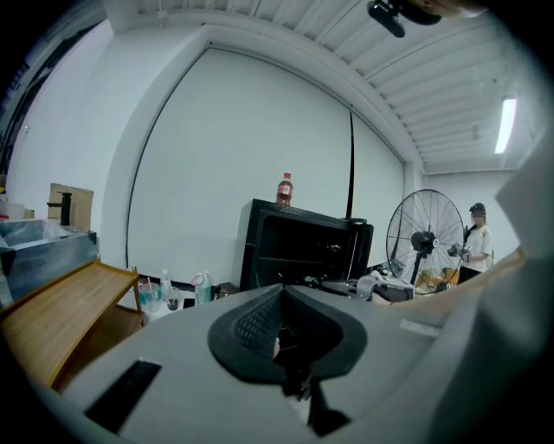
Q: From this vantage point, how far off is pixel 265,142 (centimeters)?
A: 86 cm
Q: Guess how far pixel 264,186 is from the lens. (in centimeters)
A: 87 cm
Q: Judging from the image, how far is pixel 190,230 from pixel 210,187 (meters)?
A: 0.29 m
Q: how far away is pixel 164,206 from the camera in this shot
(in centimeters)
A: 64 cm
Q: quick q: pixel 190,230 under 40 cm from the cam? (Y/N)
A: N
